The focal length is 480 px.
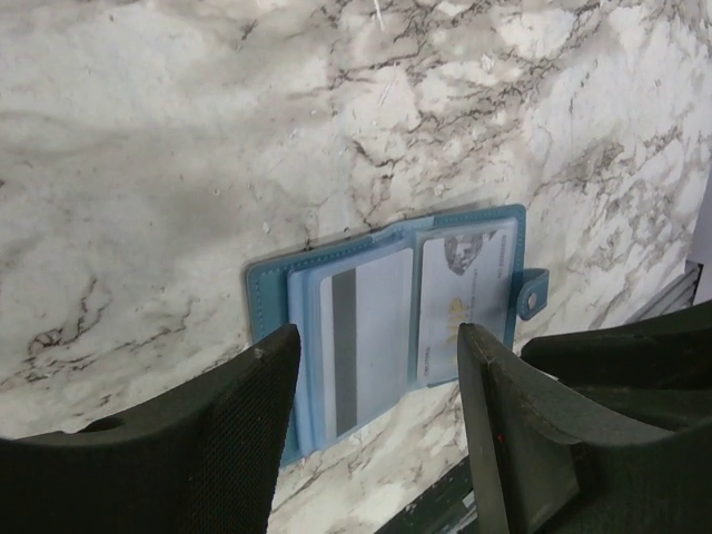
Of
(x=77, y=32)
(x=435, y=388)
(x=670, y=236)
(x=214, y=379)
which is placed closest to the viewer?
(x=214, y=379)

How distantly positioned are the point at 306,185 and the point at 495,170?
12.9 cm

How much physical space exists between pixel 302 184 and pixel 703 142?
54.8 centimetres

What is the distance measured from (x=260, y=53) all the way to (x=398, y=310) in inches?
4.95

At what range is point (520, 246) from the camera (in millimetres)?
266

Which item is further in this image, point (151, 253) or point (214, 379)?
point (151, 253)

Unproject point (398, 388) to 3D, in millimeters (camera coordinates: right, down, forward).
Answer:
(23, 64, 253)

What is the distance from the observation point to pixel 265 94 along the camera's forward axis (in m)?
0.171

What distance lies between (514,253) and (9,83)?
225 mm

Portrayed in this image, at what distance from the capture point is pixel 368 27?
0.620ft

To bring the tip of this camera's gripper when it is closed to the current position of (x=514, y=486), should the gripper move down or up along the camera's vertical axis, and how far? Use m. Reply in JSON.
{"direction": "down", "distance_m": 0.018}

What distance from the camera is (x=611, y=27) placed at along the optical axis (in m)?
0.309

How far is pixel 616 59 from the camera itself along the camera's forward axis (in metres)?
0.327

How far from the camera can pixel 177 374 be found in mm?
182

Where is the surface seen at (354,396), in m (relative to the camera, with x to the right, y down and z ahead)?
(0.000, 0.062, 0.230)

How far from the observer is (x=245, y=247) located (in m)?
0.184

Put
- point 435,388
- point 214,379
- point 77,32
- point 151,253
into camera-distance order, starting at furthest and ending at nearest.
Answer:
point 435,388 > point 151,253 > point 77,32 > point 214,379

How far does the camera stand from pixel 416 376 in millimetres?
261

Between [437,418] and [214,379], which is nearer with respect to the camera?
[214,379]

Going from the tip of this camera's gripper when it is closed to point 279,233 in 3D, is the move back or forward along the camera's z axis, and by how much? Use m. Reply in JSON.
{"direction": "forward", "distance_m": 0.043}

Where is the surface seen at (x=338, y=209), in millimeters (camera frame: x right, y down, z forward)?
(-7, -24, 207)

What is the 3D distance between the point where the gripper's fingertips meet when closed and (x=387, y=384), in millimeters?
104

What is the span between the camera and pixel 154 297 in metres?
0.168

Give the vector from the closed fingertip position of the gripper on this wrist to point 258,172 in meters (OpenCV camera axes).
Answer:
(-0.042, -0.054, 0.029)

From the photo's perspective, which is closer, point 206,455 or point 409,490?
point 206,455

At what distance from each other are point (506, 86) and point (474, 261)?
0.319ft

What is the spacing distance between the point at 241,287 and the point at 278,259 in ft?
0.057
